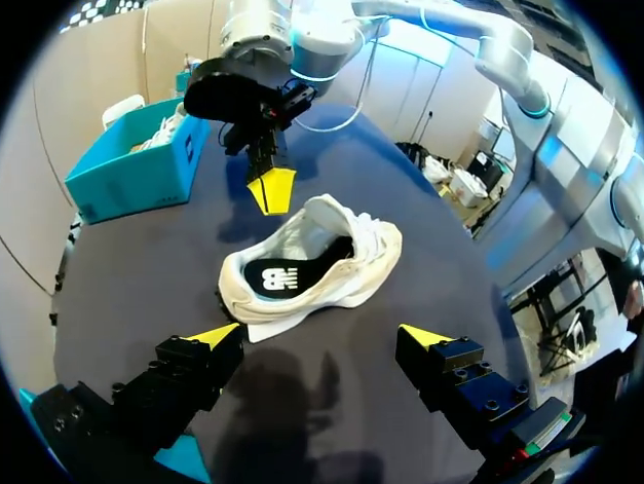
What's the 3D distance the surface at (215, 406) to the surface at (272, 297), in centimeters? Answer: 17.1 cm.
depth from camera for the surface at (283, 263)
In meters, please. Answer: 0.255 m.
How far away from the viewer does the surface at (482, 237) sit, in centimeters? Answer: 73.1 cm.
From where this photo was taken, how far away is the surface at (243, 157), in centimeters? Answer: 49.5 cm.
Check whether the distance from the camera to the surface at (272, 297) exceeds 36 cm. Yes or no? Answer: No.
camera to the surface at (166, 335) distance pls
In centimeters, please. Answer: 22.6 cm.
